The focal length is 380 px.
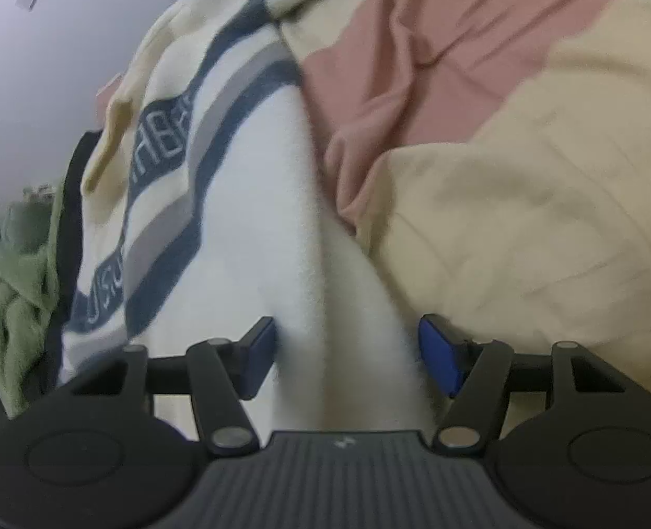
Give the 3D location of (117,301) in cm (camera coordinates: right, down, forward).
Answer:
(-21.7, 4.2, 36.6)

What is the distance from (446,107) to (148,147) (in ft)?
0.850

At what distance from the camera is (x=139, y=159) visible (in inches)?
12.14

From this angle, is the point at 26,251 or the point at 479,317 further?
the point at 26,251

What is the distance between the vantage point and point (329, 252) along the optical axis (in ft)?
0.534

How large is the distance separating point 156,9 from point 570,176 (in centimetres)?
184.3

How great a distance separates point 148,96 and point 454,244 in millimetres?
333

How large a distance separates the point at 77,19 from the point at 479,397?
1.946 m

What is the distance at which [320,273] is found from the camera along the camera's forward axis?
0.155 meters

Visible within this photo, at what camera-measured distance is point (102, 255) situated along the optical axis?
48.2 centimetres

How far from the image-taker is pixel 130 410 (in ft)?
0.204

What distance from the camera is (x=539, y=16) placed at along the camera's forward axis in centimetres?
12.9

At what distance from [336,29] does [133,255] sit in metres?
0.240

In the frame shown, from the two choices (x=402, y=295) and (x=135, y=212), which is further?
(x=135, y=212)

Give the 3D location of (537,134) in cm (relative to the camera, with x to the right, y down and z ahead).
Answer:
(8.0, -4.8, 12.6)

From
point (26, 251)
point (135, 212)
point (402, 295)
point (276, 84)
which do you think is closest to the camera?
point (402, 295)

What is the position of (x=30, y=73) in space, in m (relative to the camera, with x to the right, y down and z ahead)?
(-1.427, -0.857, 1.279)

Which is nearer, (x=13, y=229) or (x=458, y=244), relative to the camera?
(x=458, y=244)

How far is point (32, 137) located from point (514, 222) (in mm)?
2214

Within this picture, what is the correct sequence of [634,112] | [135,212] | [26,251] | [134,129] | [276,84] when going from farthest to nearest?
[26,251], [134,129], [135,212], [276,84], [634,112]

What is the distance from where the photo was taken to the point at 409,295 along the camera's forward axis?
0.156m

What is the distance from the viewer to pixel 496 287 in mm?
130

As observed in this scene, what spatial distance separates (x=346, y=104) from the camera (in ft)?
0.641
